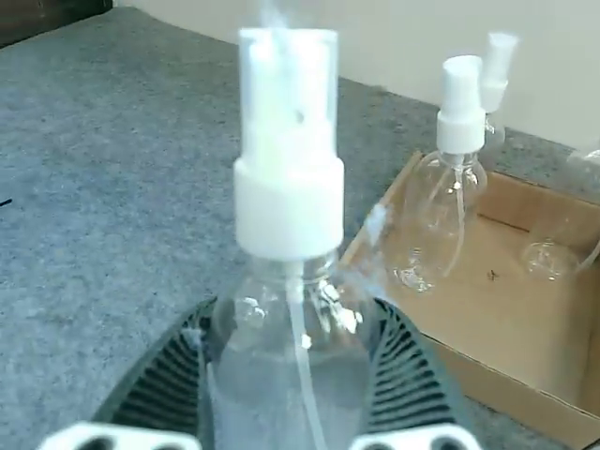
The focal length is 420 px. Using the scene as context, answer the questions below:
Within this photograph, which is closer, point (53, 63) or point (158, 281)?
point (158, 281)

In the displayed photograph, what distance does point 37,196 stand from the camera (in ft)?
1.142

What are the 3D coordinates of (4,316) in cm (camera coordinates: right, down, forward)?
(-19.3, 5.8, 26.7)

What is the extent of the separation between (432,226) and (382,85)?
0.278 m

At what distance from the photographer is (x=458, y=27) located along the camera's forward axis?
0.402 m

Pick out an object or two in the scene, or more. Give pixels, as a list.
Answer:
- bottle [286,328]

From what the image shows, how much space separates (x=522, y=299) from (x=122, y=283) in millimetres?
265

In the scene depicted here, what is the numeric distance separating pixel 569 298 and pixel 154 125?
386mm

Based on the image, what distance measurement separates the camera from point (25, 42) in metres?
0.573

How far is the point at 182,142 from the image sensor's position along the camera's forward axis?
40.3 centimetres

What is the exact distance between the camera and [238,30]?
547 mm

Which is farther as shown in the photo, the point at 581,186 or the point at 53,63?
the point at 53,63

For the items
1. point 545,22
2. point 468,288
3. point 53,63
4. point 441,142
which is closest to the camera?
point 441,142

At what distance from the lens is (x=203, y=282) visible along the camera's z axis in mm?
286

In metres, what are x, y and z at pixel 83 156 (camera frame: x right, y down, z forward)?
(-0.207, -0.063, 0.387)

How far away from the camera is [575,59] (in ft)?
1.200

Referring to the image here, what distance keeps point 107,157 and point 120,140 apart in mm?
28

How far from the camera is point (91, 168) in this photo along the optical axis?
0.374 m
